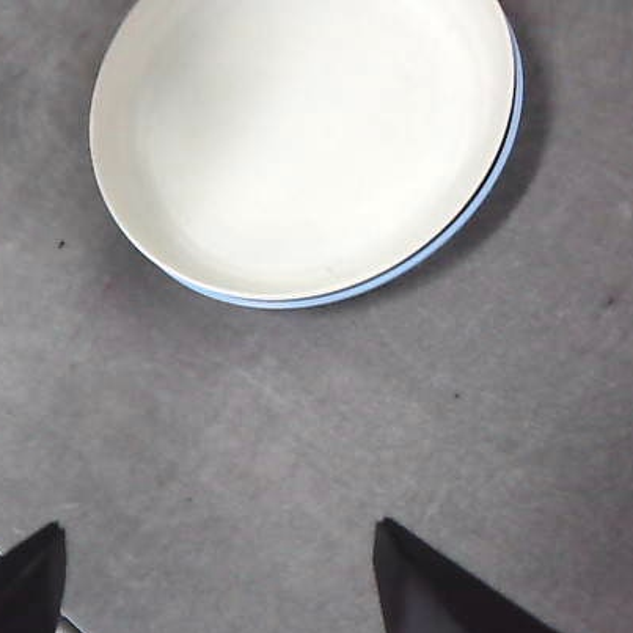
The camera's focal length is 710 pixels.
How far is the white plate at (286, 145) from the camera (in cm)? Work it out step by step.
Real size ≈ 20.3 cm
Opposite edges: (91, 150), (498, 150)
Apparent size = 498 - 91 = 407 px
Distance = focal length * real size / apparent size = 710 * 20.3 / 407 = 35.4 cm
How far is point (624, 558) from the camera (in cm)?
27.1
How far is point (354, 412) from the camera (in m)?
0.318
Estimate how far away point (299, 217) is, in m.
0.346
